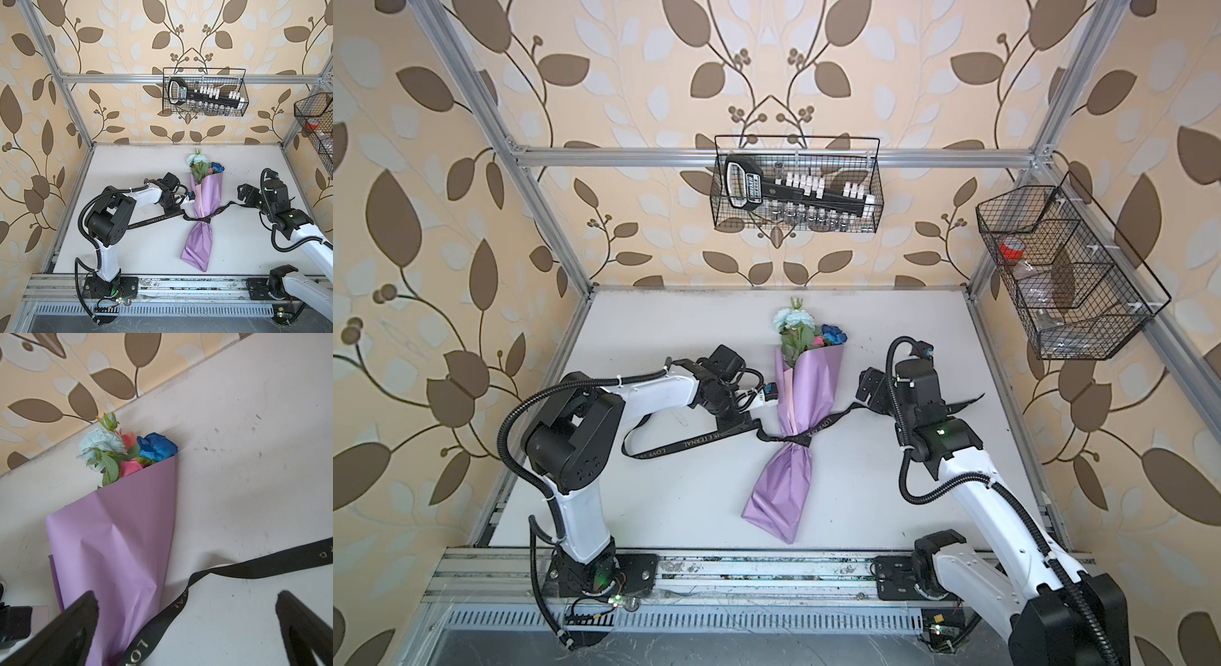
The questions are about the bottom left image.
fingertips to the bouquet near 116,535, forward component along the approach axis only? Moving straight along its axis, the tool tip reaches the level of the bouquet near 116,535 after 0.122 meters.
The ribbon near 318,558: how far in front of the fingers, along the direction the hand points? Along where the gripper points, the separation between its tips and the ribbon near 318,558 is 0.096 meters.
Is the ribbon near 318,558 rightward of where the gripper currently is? Yes.
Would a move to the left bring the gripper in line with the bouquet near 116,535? Yes.
